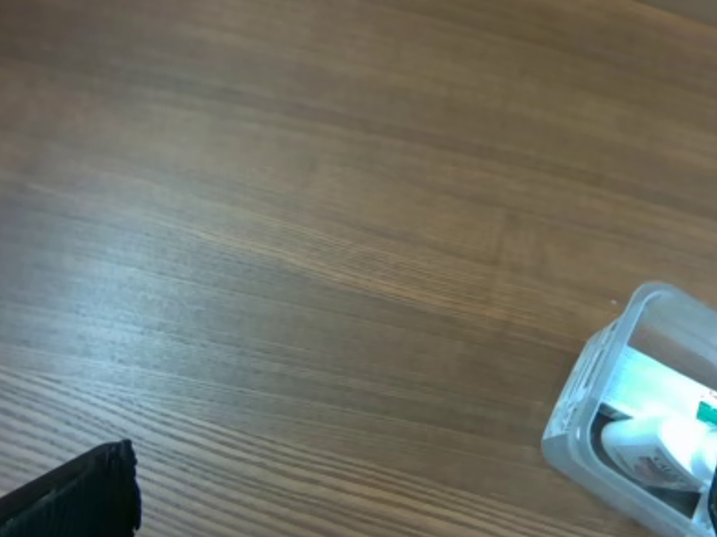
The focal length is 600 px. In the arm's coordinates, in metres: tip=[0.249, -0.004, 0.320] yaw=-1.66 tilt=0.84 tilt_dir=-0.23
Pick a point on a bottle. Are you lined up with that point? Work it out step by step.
Bottle: pixel (661, 446)
Where the gripper would land if lowered vertically: (348, 491)
Offset right in the picture ≈ 0.180 m
Offset up in the picture ≈ 0.026 m
Picture right, in the arm's axes = (cos(yaw), sin(yaw)) = (cos(-1.66), sin(-1.66)) = (-0.089, -0.996)
Picture up, in the arm's axes = (-sin(yaw), cos(yaw)) = (0.996, -0.089)
Move = offset right · picture right + offset up · picture up = 0.180 · (-0.089, -0.996) + 0.026 · (0.996, -0.089) = (0.010, -0.182) m
Goal = tip + move = (0.249, -0.004) + (0.010, -0.182) = (0.259, -0.186) m
Length of the move = √(0.010² + (-0.182)²) = 0.182 m
Lined up (within 0.02 m)? 0.182 ≥ 0.02, so no
